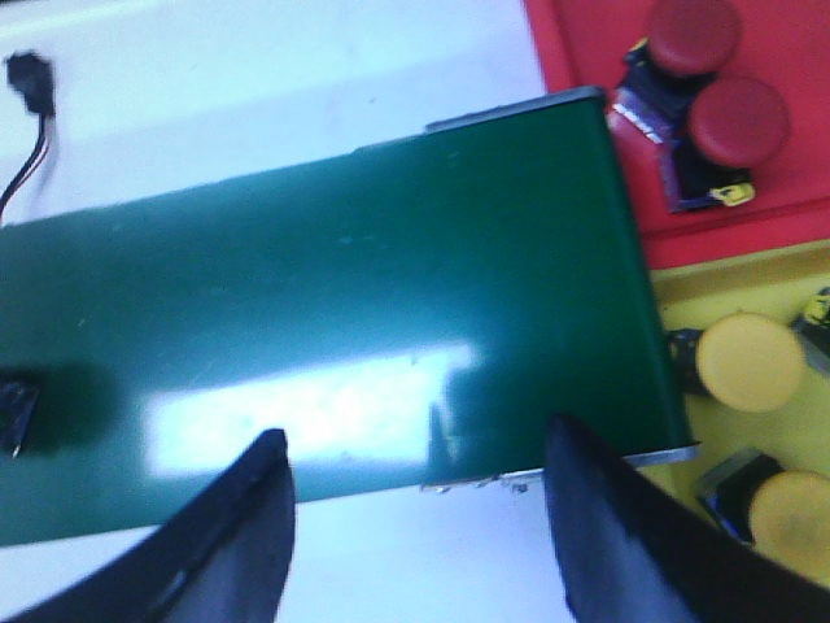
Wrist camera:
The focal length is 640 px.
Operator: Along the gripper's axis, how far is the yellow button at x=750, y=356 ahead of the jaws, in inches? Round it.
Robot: 5
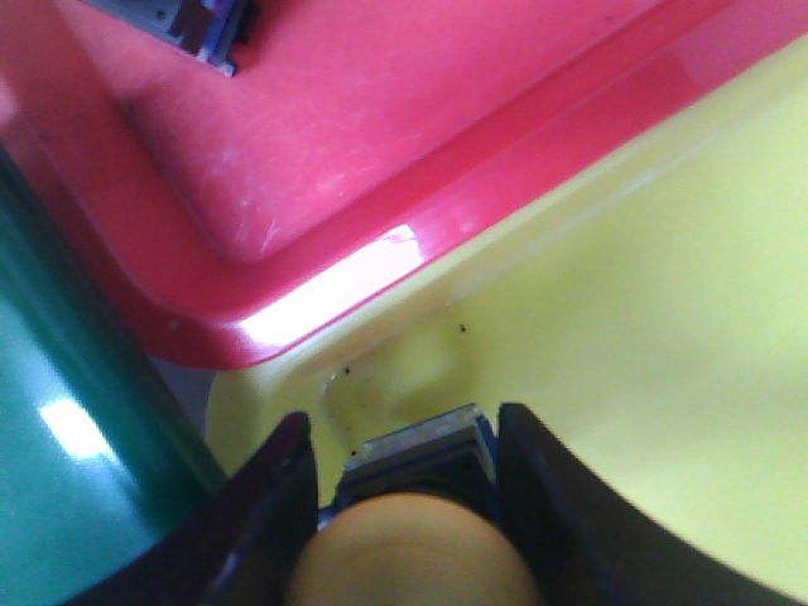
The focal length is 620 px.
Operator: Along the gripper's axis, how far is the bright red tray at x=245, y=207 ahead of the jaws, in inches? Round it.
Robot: 3
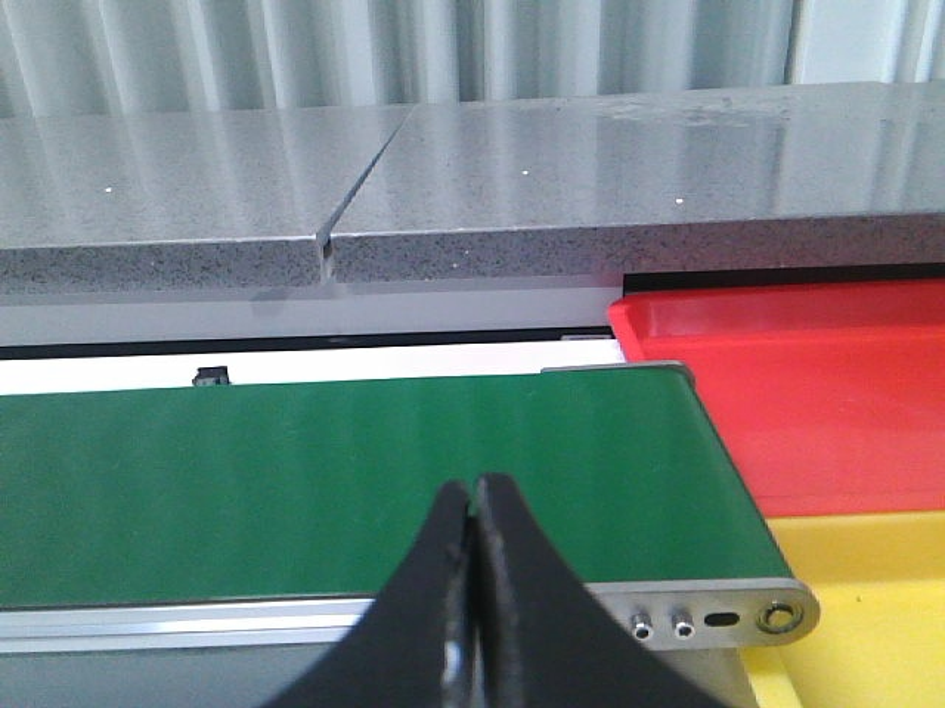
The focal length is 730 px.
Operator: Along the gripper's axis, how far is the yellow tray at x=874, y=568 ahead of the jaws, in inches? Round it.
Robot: 7
